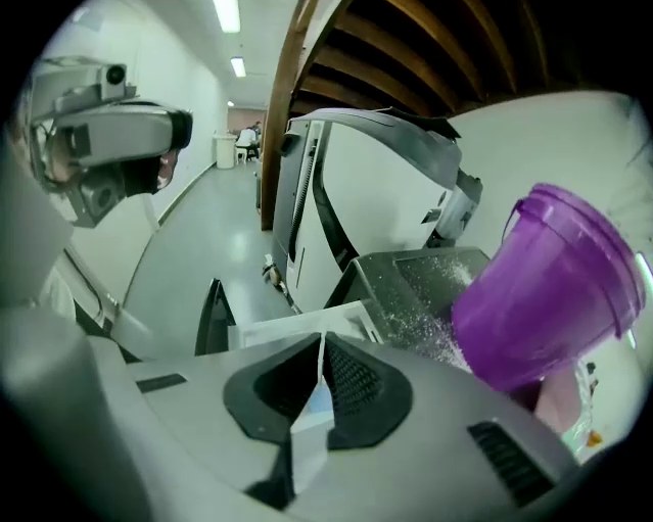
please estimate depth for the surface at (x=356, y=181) 35 centimeters
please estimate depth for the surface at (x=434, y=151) 27 centimeters
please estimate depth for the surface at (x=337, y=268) 48 centimeters
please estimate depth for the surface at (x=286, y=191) 60 centimeters
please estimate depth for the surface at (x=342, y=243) 44 centimeters
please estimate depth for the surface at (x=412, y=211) 36 centimeters
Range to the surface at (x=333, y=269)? 49 centimeters
